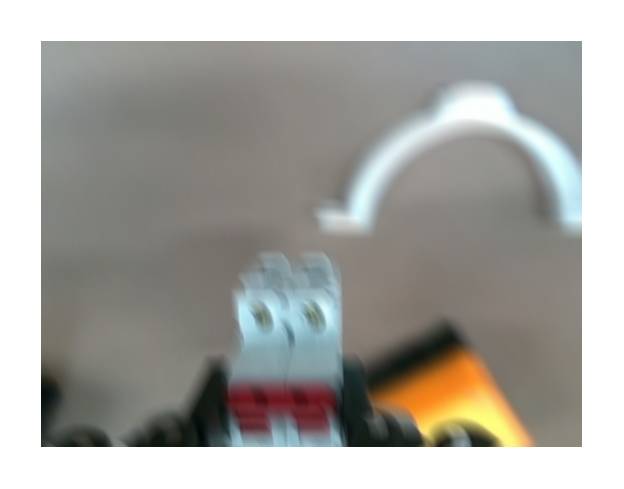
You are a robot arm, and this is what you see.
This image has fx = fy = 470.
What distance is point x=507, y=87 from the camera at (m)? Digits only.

0.238

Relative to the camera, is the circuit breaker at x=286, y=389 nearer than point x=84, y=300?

yes

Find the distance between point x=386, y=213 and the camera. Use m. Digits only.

0.267

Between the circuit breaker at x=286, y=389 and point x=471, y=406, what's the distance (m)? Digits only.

0.136

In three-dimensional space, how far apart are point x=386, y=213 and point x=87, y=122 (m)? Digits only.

0.171

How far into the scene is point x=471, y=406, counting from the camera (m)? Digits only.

0.240

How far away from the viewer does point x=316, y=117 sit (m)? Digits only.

0.246

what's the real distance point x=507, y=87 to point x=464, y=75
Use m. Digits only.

0.024

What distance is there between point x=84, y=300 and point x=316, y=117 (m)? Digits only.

0.182

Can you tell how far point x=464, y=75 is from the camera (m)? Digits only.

0.236

